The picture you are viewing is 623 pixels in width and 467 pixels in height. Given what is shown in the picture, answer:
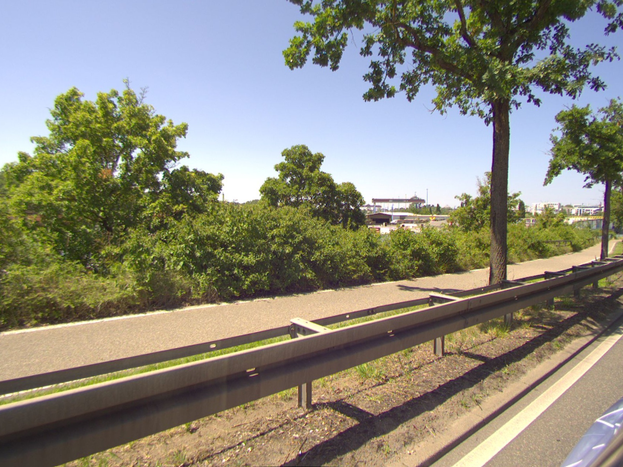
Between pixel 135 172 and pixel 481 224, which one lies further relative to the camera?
pixel 481 224

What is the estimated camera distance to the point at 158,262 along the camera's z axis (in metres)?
6.84

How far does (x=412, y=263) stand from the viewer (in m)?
10.6

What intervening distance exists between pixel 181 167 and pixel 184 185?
3.85 feet

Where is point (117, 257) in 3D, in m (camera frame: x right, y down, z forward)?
(-3.70, 0.44, 7.22)

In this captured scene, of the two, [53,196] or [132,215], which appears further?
[132,215]

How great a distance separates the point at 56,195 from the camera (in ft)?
22.6

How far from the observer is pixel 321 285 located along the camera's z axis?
315 inches

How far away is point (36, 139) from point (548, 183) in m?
16.6

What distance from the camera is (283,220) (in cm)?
800

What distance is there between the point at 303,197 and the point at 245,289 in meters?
11.5

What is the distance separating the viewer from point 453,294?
318 inches

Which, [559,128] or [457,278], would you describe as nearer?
[457,278]

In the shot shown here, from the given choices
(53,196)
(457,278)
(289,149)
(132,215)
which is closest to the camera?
(53,196)

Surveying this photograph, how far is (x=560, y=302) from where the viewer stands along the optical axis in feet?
24.2

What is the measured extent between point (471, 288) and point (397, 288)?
185 cm

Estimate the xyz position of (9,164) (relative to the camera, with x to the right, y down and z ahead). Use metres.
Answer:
(-6.05, -1.34, 7.54)

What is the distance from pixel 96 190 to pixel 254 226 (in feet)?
9.96

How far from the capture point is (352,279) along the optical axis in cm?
880

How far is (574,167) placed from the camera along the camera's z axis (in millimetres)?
15117

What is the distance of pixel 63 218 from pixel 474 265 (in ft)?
39.4

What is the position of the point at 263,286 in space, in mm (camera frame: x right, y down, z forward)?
(-878, 929, 6986)

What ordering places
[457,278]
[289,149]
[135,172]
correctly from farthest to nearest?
[289,149], [457,278], [135,172]
